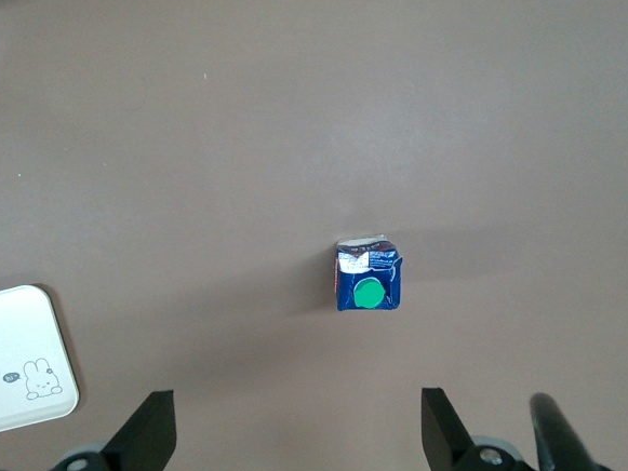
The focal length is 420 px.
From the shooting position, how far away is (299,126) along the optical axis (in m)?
0.622

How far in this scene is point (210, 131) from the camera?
62.8 cm

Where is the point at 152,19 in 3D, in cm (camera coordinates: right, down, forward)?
(-23.3, -31.3, 61.6)

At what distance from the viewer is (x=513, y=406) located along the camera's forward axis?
64.6 centimetres

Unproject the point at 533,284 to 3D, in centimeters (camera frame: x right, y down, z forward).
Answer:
(33.7, 7.6, 62.8)

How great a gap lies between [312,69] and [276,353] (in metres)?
0.433

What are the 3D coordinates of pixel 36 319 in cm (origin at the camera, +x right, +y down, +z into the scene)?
(-43.3, 13.1, 65.8)

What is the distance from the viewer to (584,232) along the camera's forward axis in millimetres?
618

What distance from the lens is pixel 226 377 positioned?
2.170 feet

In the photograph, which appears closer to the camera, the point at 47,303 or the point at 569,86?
the point at 569,86

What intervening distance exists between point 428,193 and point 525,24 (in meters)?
0.278

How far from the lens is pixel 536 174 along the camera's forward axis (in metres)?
0.613

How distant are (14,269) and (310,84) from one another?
539 millimetres

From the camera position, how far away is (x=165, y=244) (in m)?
0.646

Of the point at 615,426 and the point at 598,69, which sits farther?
the point at 615,426

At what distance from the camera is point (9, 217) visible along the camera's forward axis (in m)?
0.652

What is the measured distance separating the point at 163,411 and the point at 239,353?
0.538 metres

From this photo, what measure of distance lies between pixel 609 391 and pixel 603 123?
0.416m

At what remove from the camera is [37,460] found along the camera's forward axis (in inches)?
27.06

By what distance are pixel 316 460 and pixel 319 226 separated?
1.251ft
